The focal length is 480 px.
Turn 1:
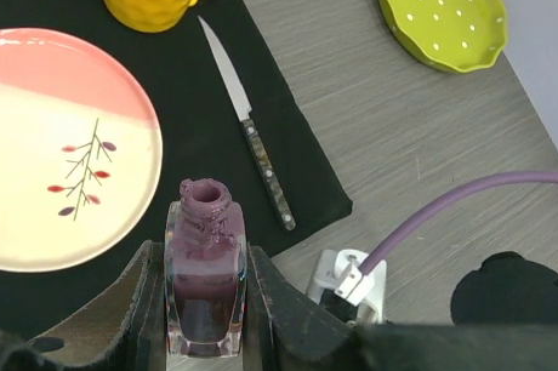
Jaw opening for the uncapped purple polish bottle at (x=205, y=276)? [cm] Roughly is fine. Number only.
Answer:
2
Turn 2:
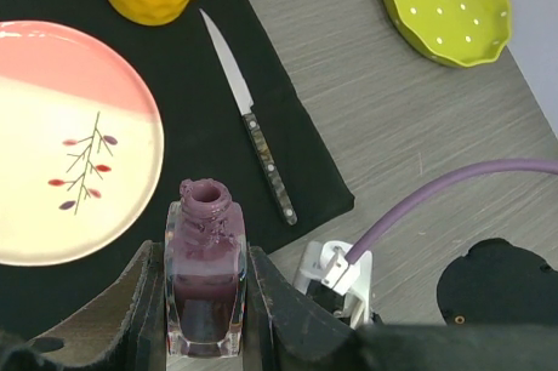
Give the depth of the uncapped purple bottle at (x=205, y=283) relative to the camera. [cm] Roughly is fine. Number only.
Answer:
11
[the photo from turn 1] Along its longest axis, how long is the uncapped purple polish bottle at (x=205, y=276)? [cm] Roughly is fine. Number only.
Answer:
5
